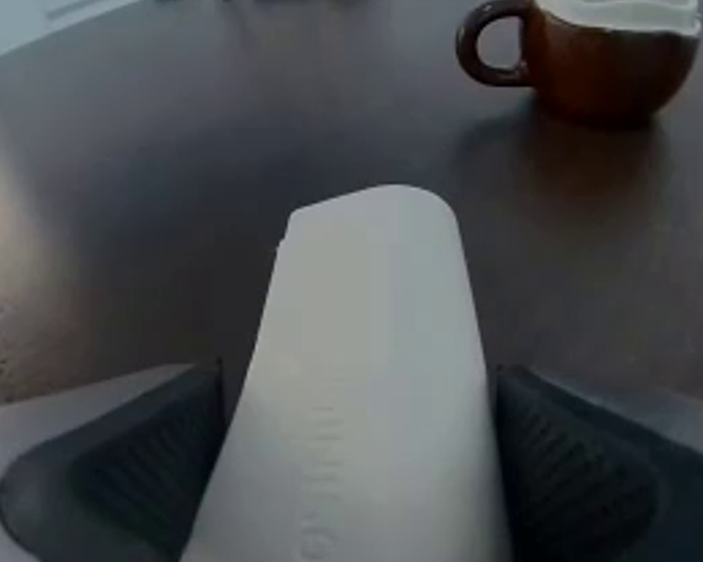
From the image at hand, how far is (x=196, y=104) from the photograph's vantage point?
12.55 inches

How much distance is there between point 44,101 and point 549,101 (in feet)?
1.765

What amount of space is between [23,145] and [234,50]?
0.248 m

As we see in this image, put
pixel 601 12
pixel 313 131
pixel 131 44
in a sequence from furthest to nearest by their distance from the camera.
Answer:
pixel 131 44, pixel 313 131, pixel 601 12

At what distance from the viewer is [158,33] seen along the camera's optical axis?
504mm

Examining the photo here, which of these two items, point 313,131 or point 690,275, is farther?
point 313,131

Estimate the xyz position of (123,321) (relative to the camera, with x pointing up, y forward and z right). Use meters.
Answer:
(-0.023, 0.184, -0.106)

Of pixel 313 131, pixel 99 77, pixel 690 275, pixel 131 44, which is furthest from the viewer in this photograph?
pixel 131 44

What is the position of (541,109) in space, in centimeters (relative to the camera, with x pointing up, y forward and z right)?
(11.1, 25.0, 13.2)

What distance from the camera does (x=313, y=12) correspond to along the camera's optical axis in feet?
1.519

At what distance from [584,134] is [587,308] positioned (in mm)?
133

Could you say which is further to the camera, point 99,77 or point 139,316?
point 99,77

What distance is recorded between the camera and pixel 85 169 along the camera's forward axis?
10.91 inches

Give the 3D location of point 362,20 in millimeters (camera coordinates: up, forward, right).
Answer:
(302, 418, 14)

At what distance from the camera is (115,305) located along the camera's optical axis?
19.1cm

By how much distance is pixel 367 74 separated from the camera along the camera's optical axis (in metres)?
0.317

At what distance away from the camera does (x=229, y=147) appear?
0.268 meters

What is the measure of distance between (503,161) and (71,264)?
0.254m

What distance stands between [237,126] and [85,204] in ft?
0.400

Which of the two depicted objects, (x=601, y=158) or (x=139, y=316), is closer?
(x=139, y=316)

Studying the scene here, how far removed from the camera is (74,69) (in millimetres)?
459

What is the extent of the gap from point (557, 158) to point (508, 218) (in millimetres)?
60

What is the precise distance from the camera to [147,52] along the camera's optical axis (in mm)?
447
